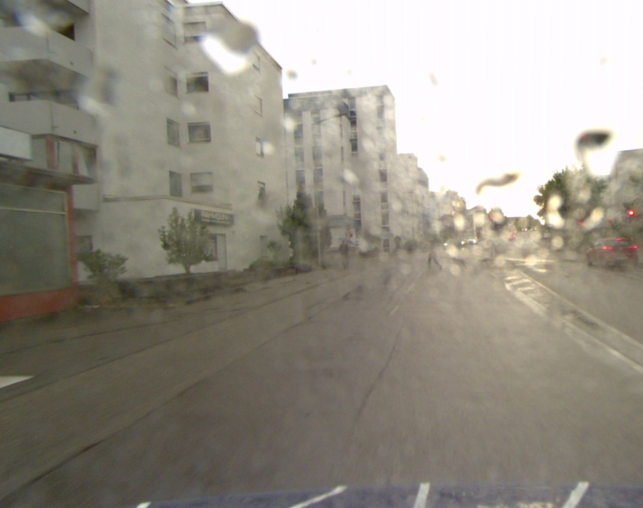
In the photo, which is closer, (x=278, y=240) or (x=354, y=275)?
(x=354, y=275)

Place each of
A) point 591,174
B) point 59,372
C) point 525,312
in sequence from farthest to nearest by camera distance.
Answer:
point 591,174, point 525,312, point 59,372

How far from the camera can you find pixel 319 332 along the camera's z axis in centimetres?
908

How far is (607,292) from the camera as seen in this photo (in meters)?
12.2

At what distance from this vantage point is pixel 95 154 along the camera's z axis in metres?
22.0

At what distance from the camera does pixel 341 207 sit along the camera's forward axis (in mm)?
57546

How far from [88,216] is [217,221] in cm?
525

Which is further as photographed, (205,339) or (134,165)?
(134,165)

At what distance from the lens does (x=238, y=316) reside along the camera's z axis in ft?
38.1

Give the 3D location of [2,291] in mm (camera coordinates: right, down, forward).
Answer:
(-6449, 789, 11716)

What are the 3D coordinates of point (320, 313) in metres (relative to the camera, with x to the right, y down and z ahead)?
(0.12, 1.41, 11.30)

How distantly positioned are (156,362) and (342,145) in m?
52.7

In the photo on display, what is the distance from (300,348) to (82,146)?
17866mm

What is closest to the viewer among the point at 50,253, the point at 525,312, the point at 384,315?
the point at 525,312

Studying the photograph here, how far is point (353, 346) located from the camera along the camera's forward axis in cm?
786

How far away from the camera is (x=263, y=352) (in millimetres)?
7822

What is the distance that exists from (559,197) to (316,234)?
3889cm

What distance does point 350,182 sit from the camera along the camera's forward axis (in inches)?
2375

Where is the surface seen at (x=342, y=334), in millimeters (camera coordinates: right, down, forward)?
(485, 1485, 8751)

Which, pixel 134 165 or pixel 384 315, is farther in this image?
pixel 134 165

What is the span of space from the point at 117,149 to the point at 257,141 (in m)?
9.51

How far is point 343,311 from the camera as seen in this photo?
460 inches

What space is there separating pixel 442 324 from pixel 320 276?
44.5 feet
